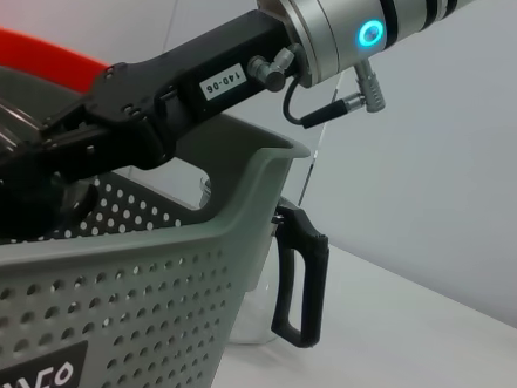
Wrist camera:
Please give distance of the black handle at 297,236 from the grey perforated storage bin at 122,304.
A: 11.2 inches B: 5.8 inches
A: 11.2 inches
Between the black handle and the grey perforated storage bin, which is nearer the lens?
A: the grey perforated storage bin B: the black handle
A: the grey perforated storage bin
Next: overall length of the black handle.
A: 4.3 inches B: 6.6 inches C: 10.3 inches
A: 4.3 inches
